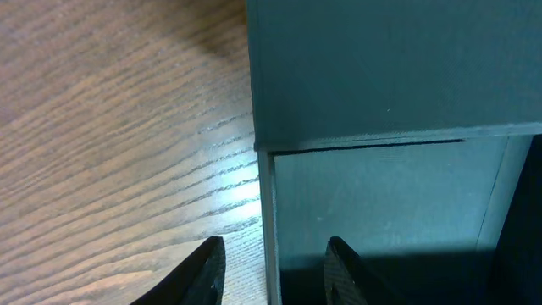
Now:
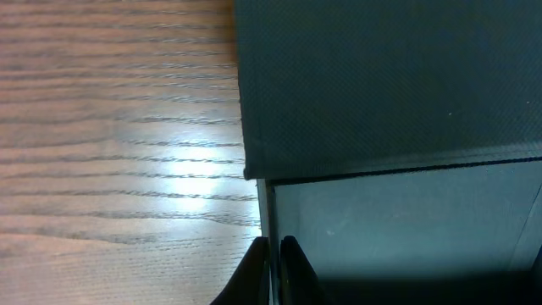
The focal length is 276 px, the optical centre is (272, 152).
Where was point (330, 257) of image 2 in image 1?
[407, 185]
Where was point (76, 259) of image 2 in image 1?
hidden
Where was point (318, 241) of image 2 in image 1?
[390, 174]
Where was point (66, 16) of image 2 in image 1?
[144, 72]
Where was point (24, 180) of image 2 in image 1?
[152, 204]
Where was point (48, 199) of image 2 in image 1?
[172, 214]
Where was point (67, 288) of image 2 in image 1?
hidden
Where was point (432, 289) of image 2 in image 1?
[519, 184]
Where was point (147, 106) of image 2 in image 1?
[217, 114]
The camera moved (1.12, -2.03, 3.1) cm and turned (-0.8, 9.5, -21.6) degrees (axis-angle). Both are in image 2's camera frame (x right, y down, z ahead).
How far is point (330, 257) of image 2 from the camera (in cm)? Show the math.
Same point in image 1: (407, 185)
Lens distortion: small
Without the rotation = (407, 185) rotated by (0.8, -9.5, 21.6) degrees = (336, 216)
Parallax in y = 216 - 257 = -41 px
Pixels from centre = 216 - 152 = 64 px
Depth = (focal length * move down - pixels from centre * move ahead) / parallax = (276 * (-2.03) - 64 * 3.1) / (-41) = (-560.28 - 198.4) / (-41) = -758.68 / (-41) = 18.5 cm
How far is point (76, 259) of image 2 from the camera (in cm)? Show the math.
Same point in image 1: hidden, so can't triangulate
Estimated depth ~ 17.4 cm
